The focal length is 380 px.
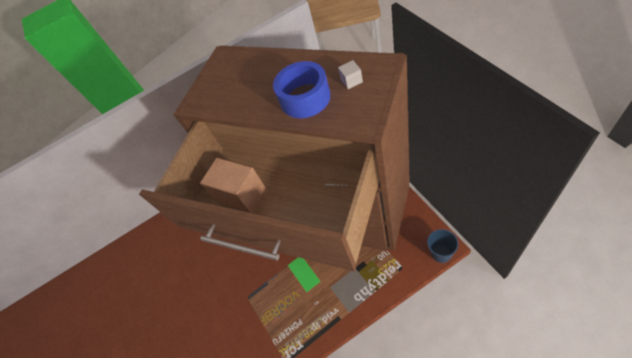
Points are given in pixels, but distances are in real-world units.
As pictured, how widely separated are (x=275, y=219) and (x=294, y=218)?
6.48 inches

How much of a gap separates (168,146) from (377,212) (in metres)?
0.67

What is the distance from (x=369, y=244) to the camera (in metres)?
1.04

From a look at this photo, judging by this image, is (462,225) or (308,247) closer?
(308,247)

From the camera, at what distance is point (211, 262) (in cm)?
115.8

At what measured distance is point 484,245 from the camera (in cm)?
166.6

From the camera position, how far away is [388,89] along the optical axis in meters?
0.70

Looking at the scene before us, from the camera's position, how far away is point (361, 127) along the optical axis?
664 millimetres

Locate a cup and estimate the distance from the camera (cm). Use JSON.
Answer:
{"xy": [442, 245], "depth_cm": 102.7}

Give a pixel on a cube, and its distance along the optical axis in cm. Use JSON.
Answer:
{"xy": [350, 74], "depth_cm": 69.5}

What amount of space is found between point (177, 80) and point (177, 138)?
0.641ft

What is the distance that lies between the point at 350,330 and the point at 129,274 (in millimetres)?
724

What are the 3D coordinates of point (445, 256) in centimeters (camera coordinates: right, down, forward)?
(32.1, 19.3, 94.0)

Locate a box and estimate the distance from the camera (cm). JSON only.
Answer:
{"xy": [233, 185], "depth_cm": 75.7}

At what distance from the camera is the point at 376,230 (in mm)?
938

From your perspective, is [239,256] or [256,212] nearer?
[256,212]

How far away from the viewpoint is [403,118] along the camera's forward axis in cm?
82.6

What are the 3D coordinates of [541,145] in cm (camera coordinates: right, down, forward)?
(59.8, -8.8, 100.4)

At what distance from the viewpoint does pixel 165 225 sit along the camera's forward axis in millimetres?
1269

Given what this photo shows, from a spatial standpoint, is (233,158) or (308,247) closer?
(308,247)
